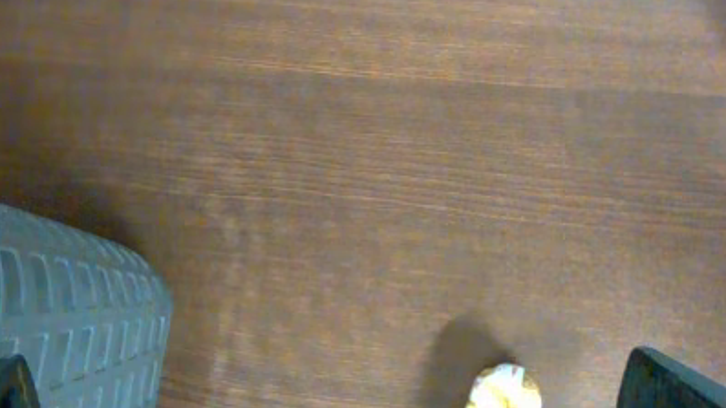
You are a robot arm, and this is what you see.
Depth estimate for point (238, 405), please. 45.4cm, roughly.
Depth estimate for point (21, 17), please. 52.1cm, roughly.
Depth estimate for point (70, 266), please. 29.5cm, roughly.
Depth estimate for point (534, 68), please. 46.6cm, roughly.
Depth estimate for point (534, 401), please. 41.1cm, roughly.
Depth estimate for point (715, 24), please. 45.6cm, roughly.
